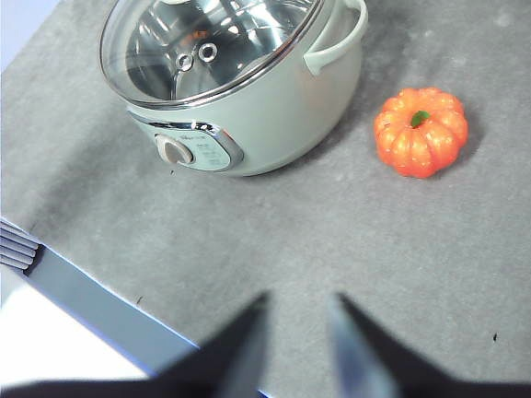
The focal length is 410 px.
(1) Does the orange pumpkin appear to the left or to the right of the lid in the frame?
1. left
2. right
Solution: 2.
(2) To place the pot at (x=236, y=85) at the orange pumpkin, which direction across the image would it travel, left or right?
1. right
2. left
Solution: 1.
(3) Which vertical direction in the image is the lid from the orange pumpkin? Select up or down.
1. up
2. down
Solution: 1.
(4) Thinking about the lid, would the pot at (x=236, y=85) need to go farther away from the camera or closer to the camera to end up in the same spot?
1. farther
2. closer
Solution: 1.
